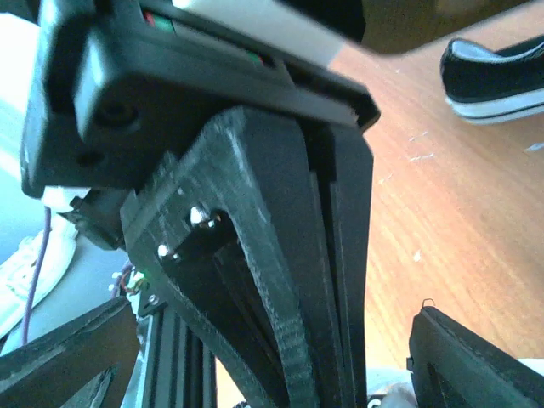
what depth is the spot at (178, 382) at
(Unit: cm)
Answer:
The spot at (178, 382) sits about 32.2 centimetres away.
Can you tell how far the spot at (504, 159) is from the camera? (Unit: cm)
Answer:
The depth is 25.9 centimetres.
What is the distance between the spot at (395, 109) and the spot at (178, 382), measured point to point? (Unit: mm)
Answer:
Estimated: 365 millimetres.
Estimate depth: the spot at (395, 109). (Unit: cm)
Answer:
I'd estimate 37.1 centimetres.
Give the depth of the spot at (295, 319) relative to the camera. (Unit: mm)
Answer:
The camera is 67 millimetres from the spot at (295, 319).
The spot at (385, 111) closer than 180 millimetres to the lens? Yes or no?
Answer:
No
